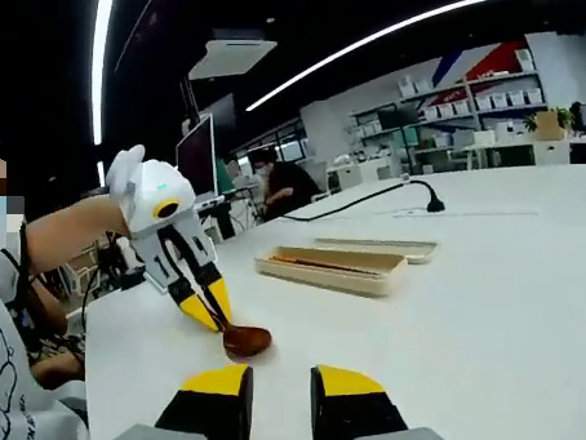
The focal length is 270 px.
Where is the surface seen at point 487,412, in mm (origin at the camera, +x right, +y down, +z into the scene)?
(103, 96, 87)

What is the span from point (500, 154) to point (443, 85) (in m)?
1.901

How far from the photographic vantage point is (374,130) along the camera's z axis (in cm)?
508.0

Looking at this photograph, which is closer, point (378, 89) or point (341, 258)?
point (341, 258)

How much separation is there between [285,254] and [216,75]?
3693 millimetres

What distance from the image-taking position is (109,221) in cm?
26.5

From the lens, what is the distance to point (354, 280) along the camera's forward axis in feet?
0.859

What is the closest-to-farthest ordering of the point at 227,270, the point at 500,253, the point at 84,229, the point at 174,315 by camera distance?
the point at 500,253 → the point at 84,229 → the point at 174,315 → the point at 227,270

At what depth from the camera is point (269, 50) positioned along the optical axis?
9.992ft

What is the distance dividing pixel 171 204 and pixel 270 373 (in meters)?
0.168

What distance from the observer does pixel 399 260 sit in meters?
0.263

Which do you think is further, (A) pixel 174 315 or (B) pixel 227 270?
(B) pixel 227 270

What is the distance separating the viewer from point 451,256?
27.9 centimetres

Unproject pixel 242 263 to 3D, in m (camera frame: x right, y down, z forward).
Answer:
(-0.094, 0.080, 0.492)

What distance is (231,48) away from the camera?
2.681m

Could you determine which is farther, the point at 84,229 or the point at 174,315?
the point at 174,315

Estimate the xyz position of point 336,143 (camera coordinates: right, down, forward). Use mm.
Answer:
(955, -1693, 5823)

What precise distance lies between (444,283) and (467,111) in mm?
4888

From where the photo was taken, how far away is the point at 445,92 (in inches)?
155.73

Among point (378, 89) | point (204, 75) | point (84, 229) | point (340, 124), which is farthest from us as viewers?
point (340, 124)

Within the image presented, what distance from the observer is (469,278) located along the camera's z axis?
0.222m

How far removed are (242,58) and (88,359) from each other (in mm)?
3633

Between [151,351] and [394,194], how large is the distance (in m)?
0.717
